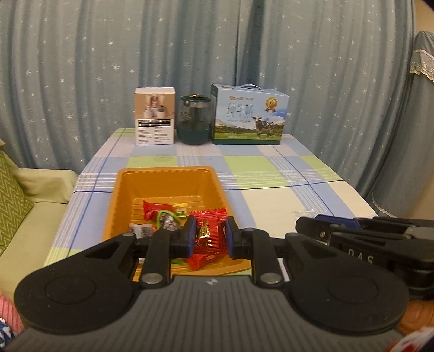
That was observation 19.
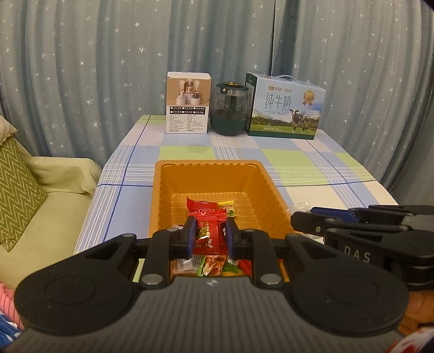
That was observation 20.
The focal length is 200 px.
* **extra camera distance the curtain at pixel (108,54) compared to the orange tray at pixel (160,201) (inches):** 14
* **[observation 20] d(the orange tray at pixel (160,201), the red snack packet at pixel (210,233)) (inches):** 7
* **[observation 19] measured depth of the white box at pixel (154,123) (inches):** 26
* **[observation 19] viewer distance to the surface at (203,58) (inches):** 30
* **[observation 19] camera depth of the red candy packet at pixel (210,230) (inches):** 6
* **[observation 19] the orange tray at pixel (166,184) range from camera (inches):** 18
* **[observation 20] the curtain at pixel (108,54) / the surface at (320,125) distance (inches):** 41
